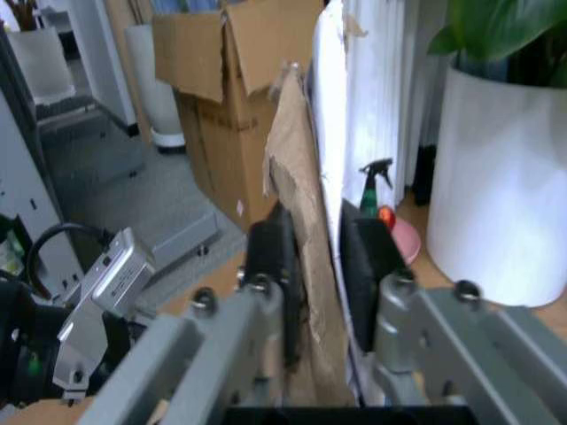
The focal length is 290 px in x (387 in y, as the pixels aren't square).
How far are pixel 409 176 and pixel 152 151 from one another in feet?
4.534

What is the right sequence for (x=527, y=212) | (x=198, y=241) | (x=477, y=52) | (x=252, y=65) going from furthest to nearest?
(x=198, y=241) → (x=252, y=65) → (x=527, y=212) → (x=477, y=52)

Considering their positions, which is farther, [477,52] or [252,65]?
[252,65]

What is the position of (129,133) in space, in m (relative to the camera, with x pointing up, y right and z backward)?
(0.403, -0.990, -1.867)

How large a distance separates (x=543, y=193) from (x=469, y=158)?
5.58 inches

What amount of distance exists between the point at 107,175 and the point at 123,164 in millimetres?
110

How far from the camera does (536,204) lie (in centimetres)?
58.4

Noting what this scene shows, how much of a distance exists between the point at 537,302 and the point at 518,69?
0.415 metres

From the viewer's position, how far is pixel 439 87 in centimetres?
108.1

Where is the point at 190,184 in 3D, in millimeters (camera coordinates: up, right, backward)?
(106, -421, -1346)

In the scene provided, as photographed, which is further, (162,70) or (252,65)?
(162,70)

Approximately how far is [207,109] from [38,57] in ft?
7.533

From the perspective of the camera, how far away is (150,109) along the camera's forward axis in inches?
61.67

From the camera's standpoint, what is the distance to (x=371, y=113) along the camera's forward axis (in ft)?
2.778

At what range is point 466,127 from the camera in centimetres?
64.0

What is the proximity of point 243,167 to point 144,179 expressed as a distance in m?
0.799

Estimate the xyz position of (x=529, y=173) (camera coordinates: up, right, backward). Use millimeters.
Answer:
(62, 508, -569)

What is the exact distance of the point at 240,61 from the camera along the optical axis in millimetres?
729

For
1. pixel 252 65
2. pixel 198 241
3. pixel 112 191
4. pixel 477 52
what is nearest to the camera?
pixel 477 52

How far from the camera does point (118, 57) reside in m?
1.734

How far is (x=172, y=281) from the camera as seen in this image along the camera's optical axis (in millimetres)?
894

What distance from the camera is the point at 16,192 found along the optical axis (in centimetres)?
58.5

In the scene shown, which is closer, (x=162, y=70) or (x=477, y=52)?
(x=477, y=52)
